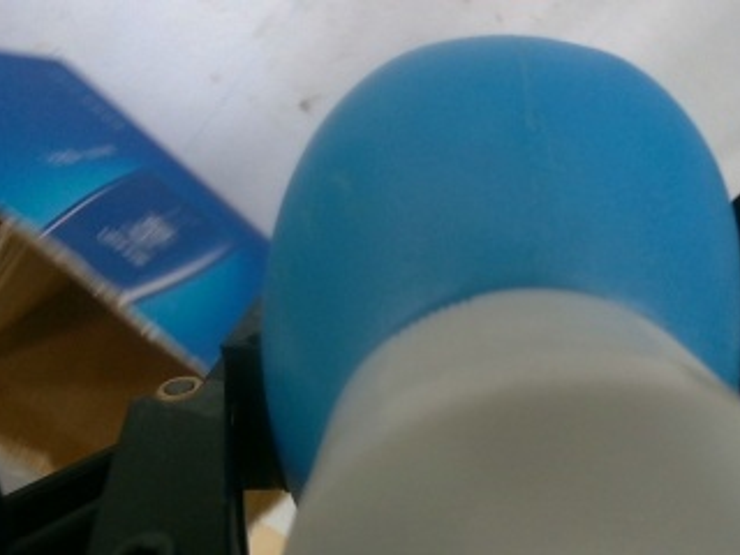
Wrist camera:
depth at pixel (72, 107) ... 11 inches.
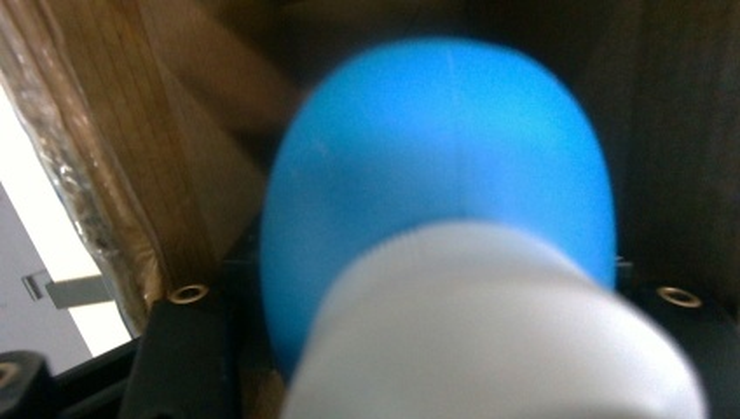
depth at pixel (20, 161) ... 9 inches.
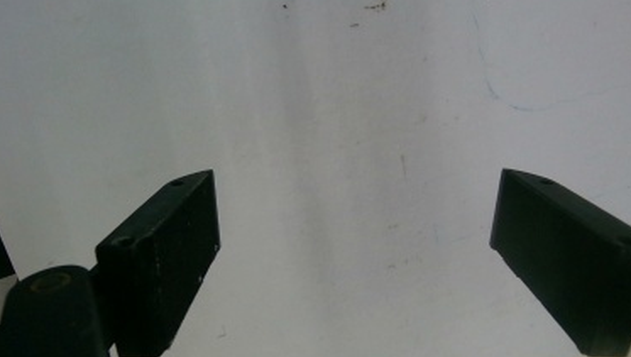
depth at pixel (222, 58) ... 8 inches.
